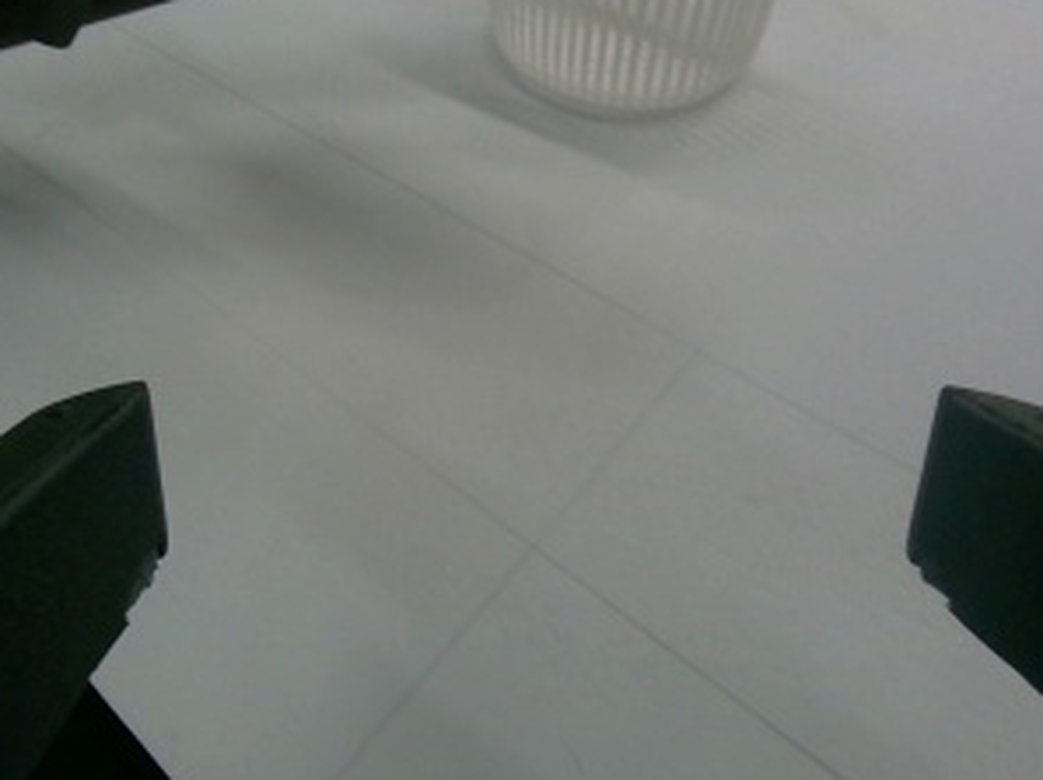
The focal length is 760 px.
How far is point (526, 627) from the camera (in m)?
0.212
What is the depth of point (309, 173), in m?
0.329
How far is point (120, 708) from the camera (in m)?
0.203
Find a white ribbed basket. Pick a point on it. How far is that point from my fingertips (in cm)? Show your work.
Where the fingertips would meet: at (524, 414), depth: about 11.2 cm
White ribbed basket: at (628, 29), depth: about 30.2 cm
Ahead = object depth - fingertip depth = 30.2 - 11.2 = 19.0 cm
Right of the fingertips: about 5.7 cm
Down from the fingertips: about -14.2 cm
Distance = sqrt(ahead^2 + right^2 + down^2) = sqrt(19.0^2 + 5.7^2 + (-14.2)^2) = 24.4 cm
